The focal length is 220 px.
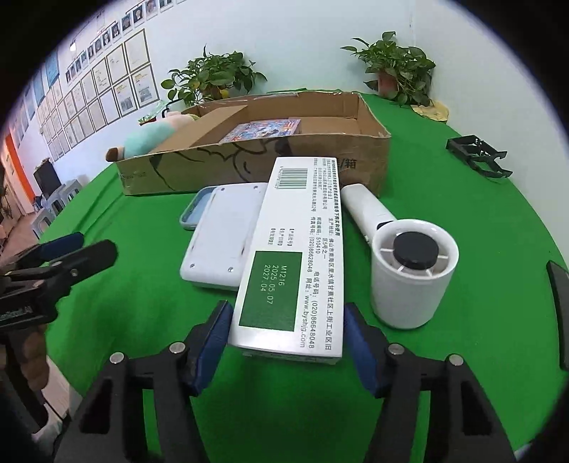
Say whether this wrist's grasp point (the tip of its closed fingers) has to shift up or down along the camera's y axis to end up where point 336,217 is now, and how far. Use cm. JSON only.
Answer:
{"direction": "up", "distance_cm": 5.6}

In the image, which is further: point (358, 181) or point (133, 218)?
point (133, 218)

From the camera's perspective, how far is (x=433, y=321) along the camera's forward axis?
0.133 m

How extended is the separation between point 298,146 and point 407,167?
19.9 centimetres

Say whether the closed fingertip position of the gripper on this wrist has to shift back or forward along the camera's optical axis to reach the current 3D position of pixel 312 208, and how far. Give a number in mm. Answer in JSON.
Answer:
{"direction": "forward", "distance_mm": 24}

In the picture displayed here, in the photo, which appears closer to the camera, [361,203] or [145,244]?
[361,203]

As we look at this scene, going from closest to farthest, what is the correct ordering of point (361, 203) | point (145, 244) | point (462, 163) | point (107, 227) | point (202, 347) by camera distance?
point (202, 347)
point (361, 203)
point (145, 244)
point (107, 227)
point (462, 163)

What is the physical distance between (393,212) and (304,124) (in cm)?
32.0

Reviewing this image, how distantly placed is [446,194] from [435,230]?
0.187 m

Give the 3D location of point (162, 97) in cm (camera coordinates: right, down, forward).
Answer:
(-84.6, -101.8, 106.7)

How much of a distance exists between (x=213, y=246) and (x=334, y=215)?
0.304 feet

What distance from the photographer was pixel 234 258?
152 mm

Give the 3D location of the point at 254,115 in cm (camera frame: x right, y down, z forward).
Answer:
(-8.2, -33.4, 48.6)

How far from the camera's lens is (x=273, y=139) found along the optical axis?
20.4 centimetres

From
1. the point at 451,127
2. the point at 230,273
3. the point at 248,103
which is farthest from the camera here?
the point at 451,127

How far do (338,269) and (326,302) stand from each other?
0.022 m

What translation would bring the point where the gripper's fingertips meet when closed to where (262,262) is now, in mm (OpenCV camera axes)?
(-15, -27, 1)

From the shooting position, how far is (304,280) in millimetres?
119

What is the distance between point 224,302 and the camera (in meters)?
0.107

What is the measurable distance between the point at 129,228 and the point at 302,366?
27.7cm

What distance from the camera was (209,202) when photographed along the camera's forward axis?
0.650 feet

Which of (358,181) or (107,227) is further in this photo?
(107,227)

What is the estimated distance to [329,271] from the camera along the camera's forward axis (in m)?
0.122

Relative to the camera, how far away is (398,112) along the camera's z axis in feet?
1.944

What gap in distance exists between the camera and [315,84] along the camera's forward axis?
939 mm

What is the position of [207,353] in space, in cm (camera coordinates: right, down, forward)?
(-3.2, 4.3, 7.7)

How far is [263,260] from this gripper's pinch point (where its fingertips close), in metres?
0.032
